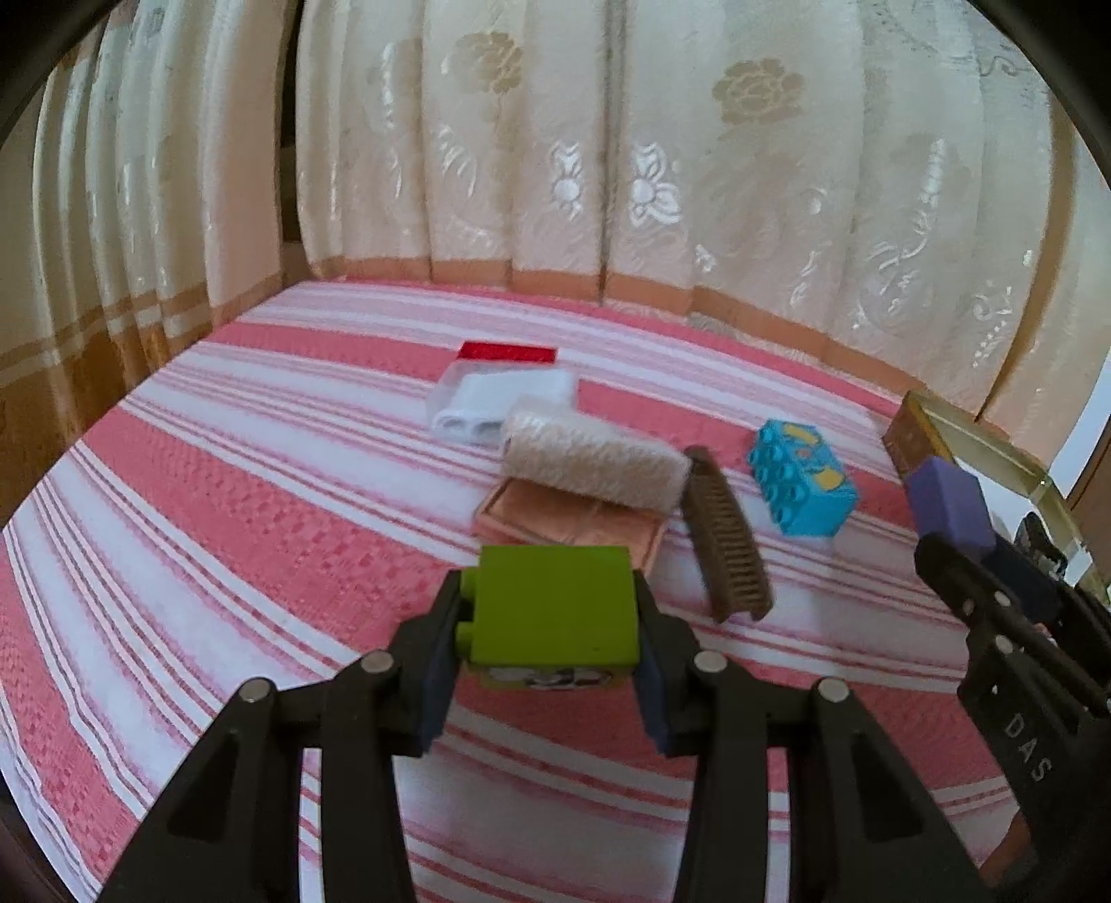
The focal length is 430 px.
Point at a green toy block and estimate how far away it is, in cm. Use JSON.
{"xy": [556, 608], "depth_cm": 9.7}
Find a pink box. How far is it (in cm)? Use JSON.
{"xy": [562, 521], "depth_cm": 17.1}
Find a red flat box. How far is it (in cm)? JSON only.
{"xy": [510, 351], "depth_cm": 27.4}
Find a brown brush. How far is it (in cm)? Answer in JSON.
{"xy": [725, 534], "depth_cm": 18.0}
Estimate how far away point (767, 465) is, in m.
0.217
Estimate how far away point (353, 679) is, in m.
0.070
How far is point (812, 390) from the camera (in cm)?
33.5
